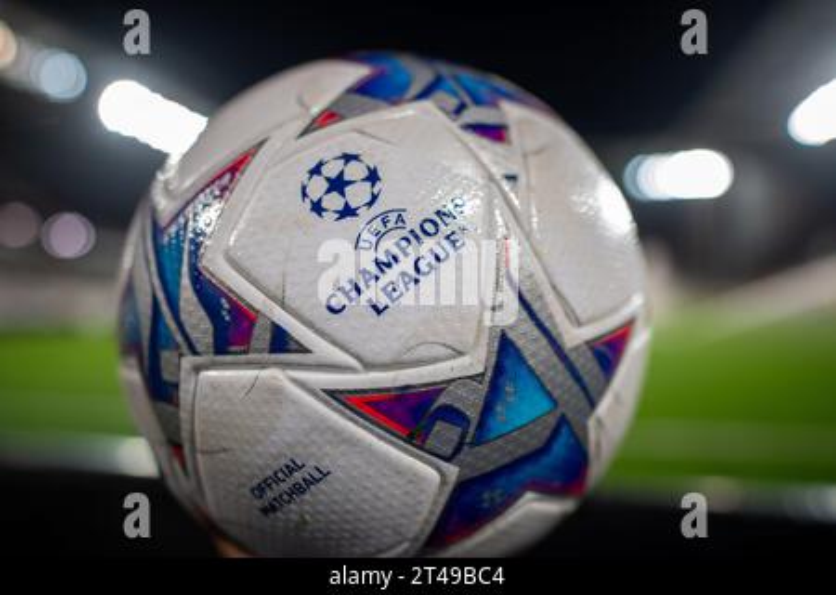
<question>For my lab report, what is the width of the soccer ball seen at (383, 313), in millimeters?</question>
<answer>roughly 220 mm</answer>
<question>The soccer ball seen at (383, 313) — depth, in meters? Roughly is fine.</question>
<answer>Its depth is about 0.46 m.</answer>
